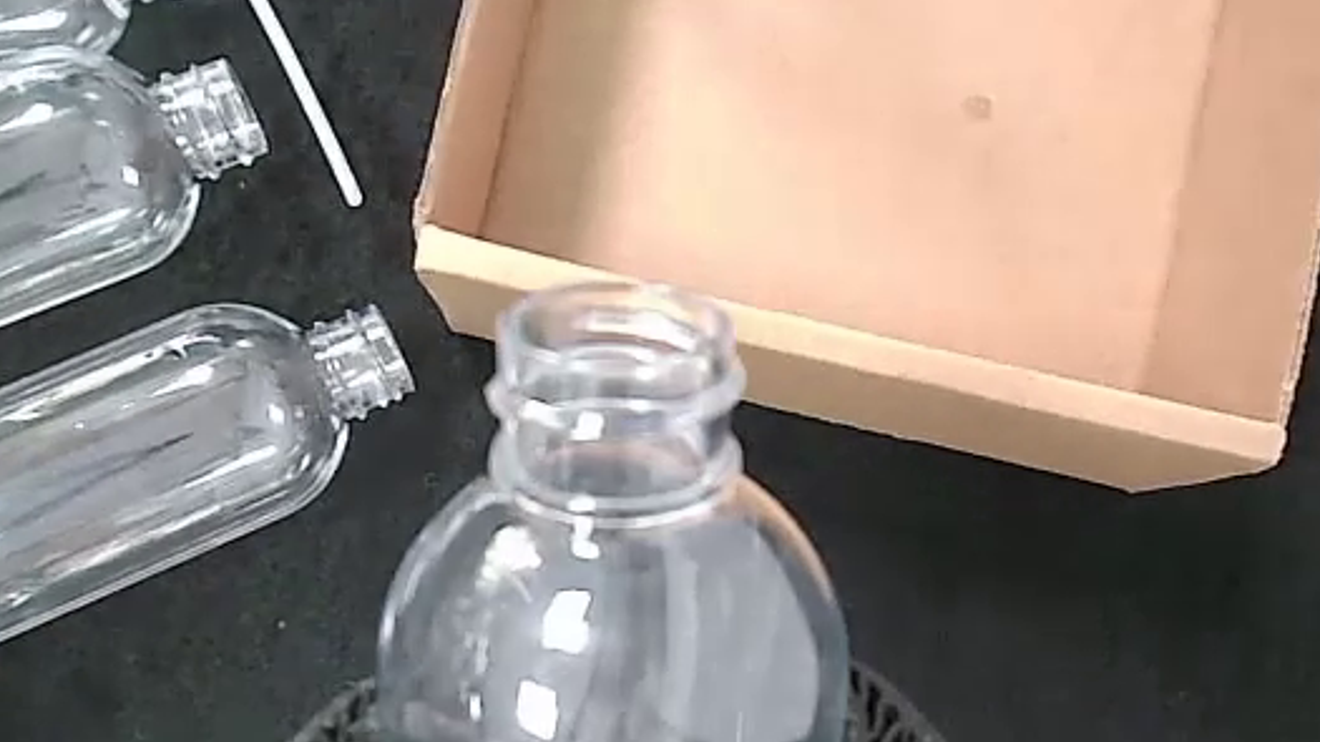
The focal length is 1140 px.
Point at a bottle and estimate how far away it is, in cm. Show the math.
Location: (76, 481)
Endpoints: (69, 360), (160, 570)
Size in the image = sqrt((160 - 69)**2 + (570 - 360)**2) = 229 px
Physical size ~ 4.2 cm
Distance = focal length * physical size / size in the image = 1140 * 4.2 / 229 = 20.9 cm
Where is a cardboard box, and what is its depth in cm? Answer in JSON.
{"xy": [996, 197], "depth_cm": 24.8}
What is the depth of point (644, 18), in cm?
24.5
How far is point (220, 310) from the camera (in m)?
0.224
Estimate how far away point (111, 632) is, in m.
0.235
